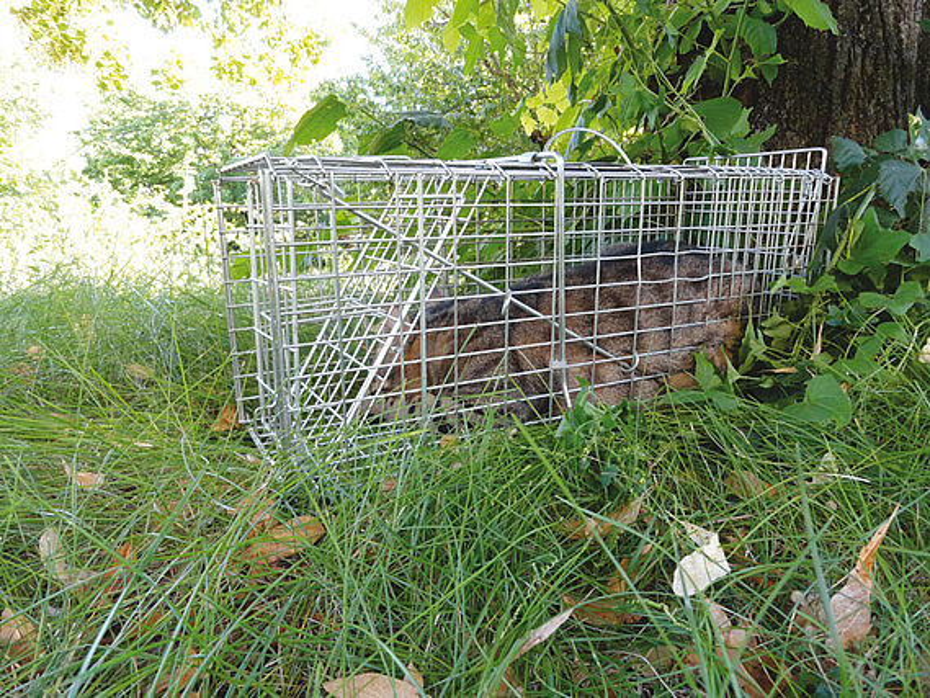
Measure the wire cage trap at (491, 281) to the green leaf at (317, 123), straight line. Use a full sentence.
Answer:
The wire cage trap at (491, 281) and the green leaf at (317, 123) sit about 31.2 cm from each other.
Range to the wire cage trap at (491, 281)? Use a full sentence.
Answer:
The distance from the camera to the wire cage trap at (491, 281) is 102.0 cm.
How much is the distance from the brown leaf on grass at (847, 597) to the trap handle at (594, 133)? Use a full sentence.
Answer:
Going straight from the brown leaf on grass at (847, 597) to the trap handle at (594, 133) covers 54.9 cm.
